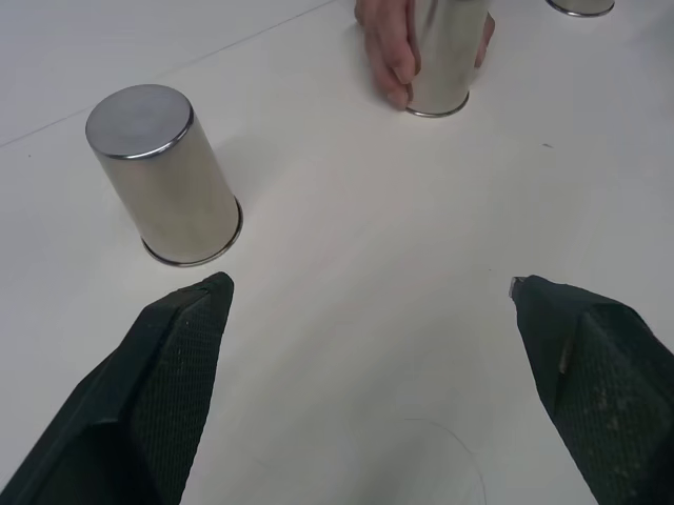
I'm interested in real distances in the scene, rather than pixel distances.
Euclidean the spot at pixel (429, 108)–the spot at pixel (542, 316):
9.2 inches
less depth (the spot at pixel (429, 108) vs the spot at pixel (182, 274)):
the spot at pixel (182, 274)
proximity winner the spot at pixel (444, 22) vs the spot at pixel (355, 77):
the spot at pixel (444, 22)
the spot at pixel (289, 168) or the spot at pixel (542, 316) farther away:
the spot at pixel (289, 168)
sensor-to-spot at pixel (149, 158) distance:
6.9 inches
the spot at pixel (182, 274) distance from the spot at pixel (289, 168):
3.6 inches
estimated 3D distance, the spot at pixel (444, 22) to the spot at pixel (355, 77):
3.2 inches
